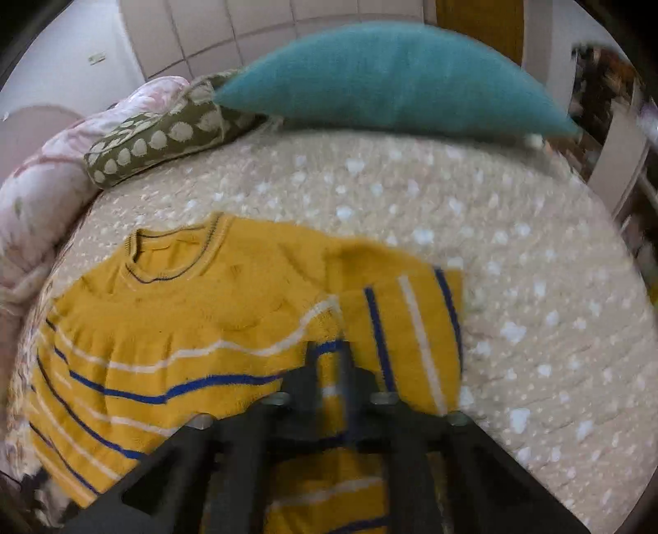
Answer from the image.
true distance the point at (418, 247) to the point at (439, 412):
11.7 cm
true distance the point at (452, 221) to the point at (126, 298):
28.8 cm
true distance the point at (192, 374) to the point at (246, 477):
9.3 cm
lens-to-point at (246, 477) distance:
4.8 cm
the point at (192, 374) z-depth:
12.3 cm
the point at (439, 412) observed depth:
10.1 cm
